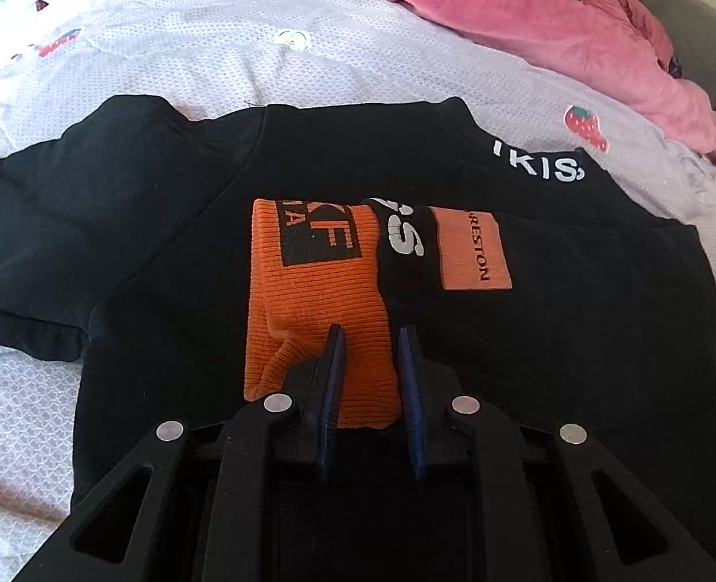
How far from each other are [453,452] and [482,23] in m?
0.477

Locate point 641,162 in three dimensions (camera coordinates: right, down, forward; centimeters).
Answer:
(33.5, -14.2, 29.7)

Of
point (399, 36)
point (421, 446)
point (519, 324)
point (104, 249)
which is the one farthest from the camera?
point (399, 36)

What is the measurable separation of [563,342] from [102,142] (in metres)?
0.248

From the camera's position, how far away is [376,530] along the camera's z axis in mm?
96

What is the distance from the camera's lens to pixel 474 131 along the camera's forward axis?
0.706 ft

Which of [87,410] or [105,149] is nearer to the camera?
[87,410]

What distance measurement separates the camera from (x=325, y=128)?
0.184m

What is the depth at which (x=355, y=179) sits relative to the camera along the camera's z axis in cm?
16.9

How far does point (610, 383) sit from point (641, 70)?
50.5 centimetres

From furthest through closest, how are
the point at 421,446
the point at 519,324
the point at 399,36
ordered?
1. the point at 399,36
2. the point at 519,324
3. the point at 421,446

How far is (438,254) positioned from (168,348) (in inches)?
4.77

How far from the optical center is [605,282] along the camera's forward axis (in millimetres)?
175

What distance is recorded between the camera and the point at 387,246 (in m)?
0.144

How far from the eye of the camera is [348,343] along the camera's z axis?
0.120 meters

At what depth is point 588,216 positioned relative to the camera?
0.682ft

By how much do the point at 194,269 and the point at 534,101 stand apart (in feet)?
1.144

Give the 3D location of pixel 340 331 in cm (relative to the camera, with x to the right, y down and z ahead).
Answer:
(-0.6, 1.3, 11.4)

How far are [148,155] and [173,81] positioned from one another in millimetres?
113

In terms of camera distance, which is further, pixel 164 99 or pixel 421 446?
pixel 164 99

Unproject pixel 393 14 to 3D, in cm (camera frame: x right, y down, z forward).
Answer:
(4.1, -33.5, 33.3)

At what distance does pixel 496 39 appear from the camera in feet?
1.111

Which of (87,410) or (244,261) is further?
(244,261)
